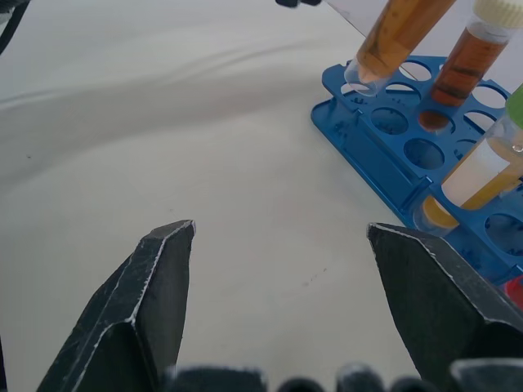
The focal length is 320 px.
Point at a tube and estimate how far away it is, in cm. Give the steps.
Location: (405, 20)
Endpoints: (376, 21), (411, 51)
Size in pixels = sqrt((411 - 376)^2 + (51 - 21)^2) = 46 px
Physical size: about 3.1 cm
Distance = focal length * physical size / size in pixels = 320 * 3.1 / 46 = 21.6 cm
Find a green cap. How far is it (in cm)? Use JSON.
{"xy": [515, 106], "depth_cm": 14.6}
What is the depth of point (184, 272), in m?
0.09
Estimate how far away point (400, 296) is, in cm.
8.3
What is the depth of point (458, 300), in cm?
6.2
